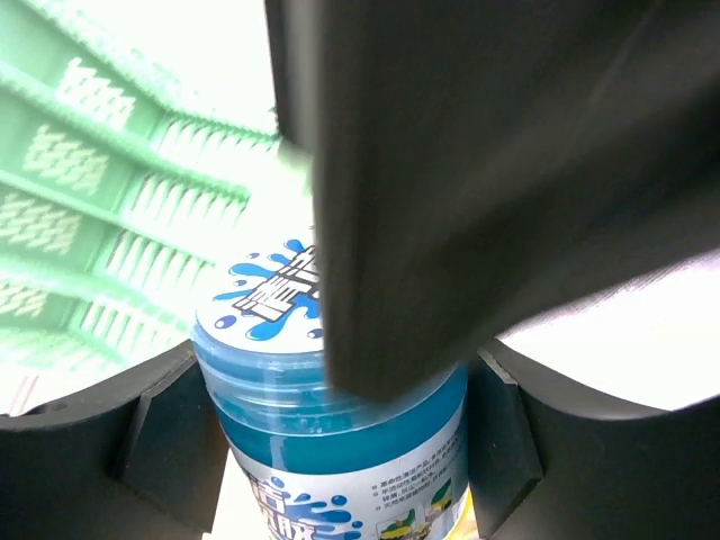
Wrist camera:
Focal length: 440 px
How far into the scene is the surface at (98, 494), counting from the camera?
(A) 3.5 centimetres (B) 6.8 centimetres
(B) 6.8 centimetres
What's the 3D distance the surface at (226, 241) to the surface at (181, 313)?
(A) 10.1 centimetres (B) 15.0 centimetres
(A) 10.1 centimetres
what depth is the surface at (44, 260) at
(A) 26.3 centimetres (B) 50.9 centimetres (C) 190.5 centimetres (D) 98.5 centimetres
(B) 50.9 centimetres
